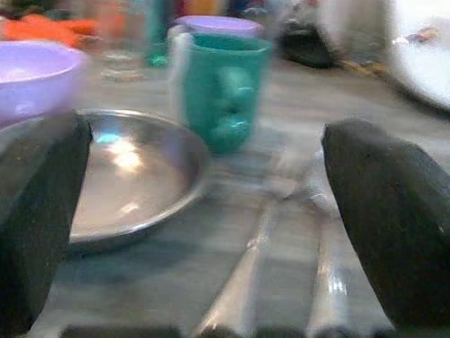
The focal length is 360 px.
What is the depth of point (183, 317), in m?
0.167
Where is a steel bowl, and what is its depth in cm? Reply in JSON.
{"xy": [147, 172], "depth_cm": 26.6}
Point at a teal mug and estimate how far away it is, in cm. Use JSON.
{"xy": [217, 71], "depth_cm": 26.3}
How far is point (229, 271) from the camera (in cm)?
19.4
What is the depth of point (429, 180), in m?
0.065
